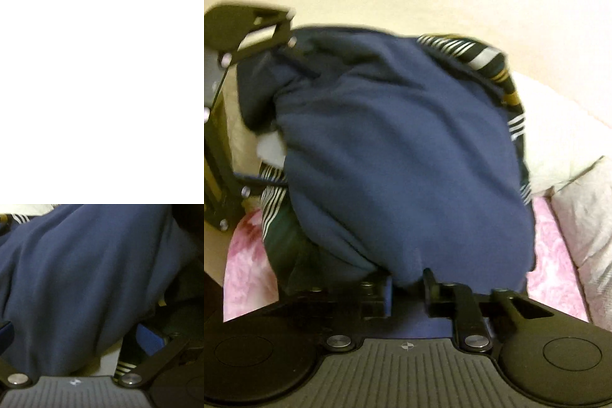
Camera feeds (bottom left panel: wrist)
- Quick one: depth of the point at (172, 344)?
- About 9.1 cm.
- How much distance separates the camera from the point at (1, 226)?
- About 29.2 cm.
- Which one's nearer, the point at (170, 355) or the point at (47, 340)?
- The point at (170, 355).
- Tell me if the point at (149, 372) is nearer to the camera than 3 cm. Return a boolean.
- False
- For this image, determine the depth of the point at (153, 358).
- About 8.0 cm.
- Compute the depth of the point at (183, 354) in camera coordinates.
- About 8.7 cm.
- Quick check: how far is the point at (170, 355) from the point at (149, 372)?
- About 1.6 cm.
